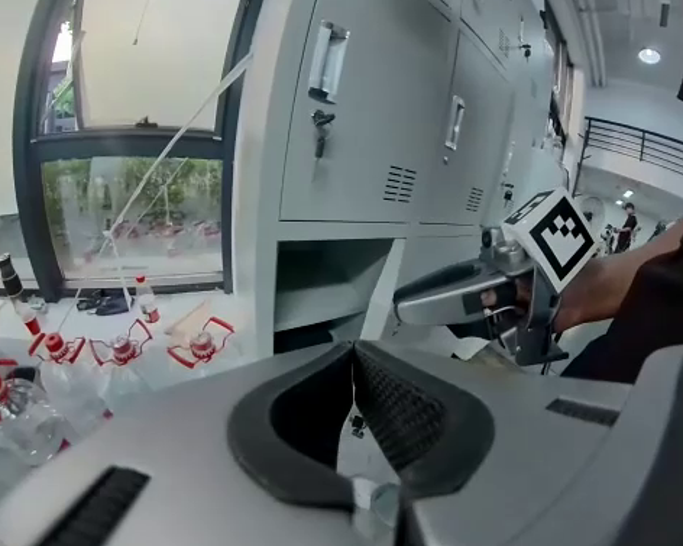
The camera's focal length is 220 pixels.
Checking: how far is the spot at pixel (x=408, y=119) from my camera right now? I need it in millimeters. No need to be exact. Tell me briefly. -> I'd estimate 295 mm.
How far is it from the spot at pixel (x=498, y=123) over to the spot at pixel (x=420, y=229)? I need it in millimeters. No need to be exact. Tell me briefly. -> Just about 377 mm.
Work out how far the spot at pixel (x=398, y=232) is from the camera's viewpoint. I need it in millimeters. No need to be exact. Tell me briefly. -> 408 mm from the camera.
When you look at this photo, can you tell me which of the two, the spot at pixel (x=227, y=348) or the spot at pixel (x=498, y=123), is positioned farther away from the camera that took it? Tell me briefly. -> The more distant is the spot at pixel (x=227, y=348).
Are the camera and the spot at pixel (x=420, y=229) separated by more than 700 mm? Write 1 for yes and 0 for no. -> 0
